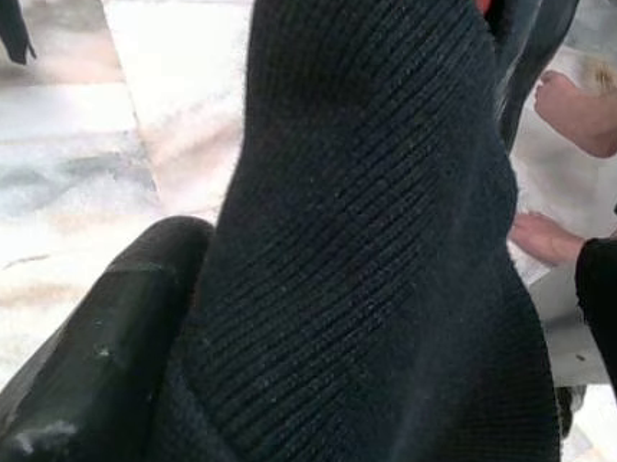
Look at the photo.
(1) From where this photo was taken, how far away is pixel 440,444?
Options: 203 millimeters | 399 millimeters | 103 millimeters | 786 millimeters
Solution: 103 millimeters
(2) dist pixel 217,432 to pixel 440,444?
Options: 89 millimeters | 52 millimeters
Solution: 52 millimeters
(3) How far is pixel 105,233 from where the picture was taken?
Options: 3970 millimeters | 883 millimeters | 1872 millimeters | 8418 millimeters
Solution: 883 millimeters
